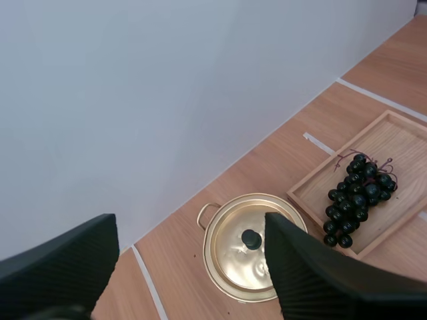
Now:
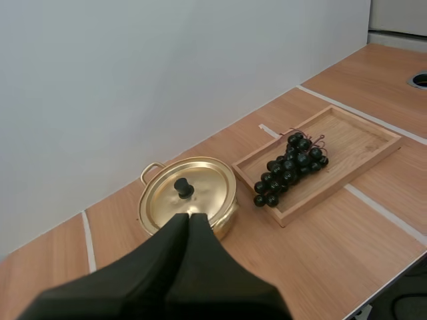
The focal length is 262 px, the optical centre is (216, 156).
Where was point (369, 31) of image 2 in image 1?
[419, 1]
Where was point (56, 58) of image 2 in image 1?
[90, 117]
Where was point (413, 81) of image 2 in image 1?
out of view
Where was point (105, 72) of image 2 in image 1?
[142, 117]
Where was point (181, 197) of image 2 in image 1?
[249, 247]
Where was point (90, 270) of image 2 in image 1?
[159, 315]
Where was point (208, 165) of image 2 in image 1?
[269, 204]
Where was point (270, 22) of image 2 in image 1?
[315, 19]
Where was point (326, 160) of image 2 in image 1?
[396, 186]
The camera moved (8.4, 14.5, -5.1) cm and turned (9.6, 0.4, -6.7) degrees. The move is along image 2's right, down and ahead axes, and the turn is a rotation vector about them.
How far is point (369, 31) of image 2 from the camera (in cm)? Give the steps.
Same point in image 1: (419, 1)
Lens distortion: small
Corrected for the turn = (419, 1) rotated by (-9.6, -0.4, 6.7) degrees = (415, 78)
Disparity in y = 78 - 31 = 47 px
Pixels from centre = 78 - 156 = -78 px
Depth = (focal length · move down - pixels from centre · move ahead) / disparity = (262 · 14.5 - (-78) · (-5.1)) / 47 = (3799 - 397.8) / 47 = 3401.2 / 47 = 72.4 cm
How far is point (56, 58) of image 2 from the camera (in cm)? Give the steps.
Same point in image 1: (90, 117)
Lens distortion: small
Corrected for the turn = (90, 117) rotated by (-9.6, -0.4, 6.7) degrees = (92, 147)
Disparity in y = 147 - 58 = 89 px
Pixels from centre = 147 - 156 = -9 px
Depth = (focal length · move down - pixels from centre · move ahead) / disparity = (262 · 14.5 - (-9) · (-5.1)) / 89 = (3799 - 45.9) / 89 = 3753.1 / 89 = 42.2 cm
